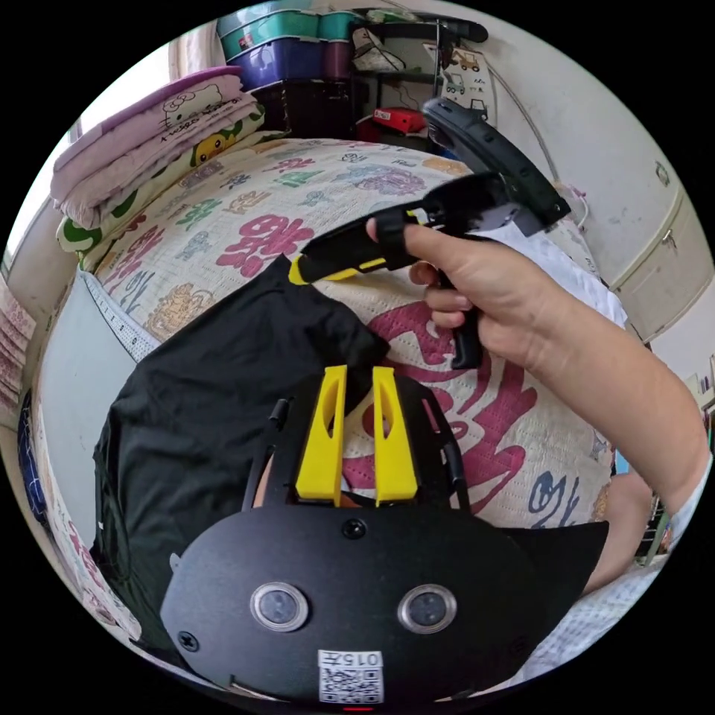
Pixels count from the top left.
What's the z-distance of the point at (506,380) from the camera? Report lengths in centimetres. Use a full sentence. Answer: From where the picture was taken, the point at (506,380) is about 26.5cm away.
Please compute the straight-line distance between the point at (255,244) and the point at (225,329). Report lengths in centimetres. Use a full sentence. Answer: The estimated distance from the point at (225,329) to the point at (255,244) is 19.8cm.
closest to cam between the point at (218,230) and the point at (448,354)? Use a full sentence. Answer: Between the point at (448,354) and the point at (218,230), the nearer to the camera turns out to be the point at (448,354).
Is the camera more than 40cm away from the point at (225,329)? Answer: no
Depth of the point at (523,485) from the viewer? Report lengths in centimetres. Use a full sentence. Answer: Relative to the camera, the point at (523,485) sits at a depth of 21.8cm.
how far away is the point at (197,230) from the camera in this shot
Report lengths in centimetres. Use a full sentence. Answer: The photo places the point at (197,230) at a depth of 37.0cm.
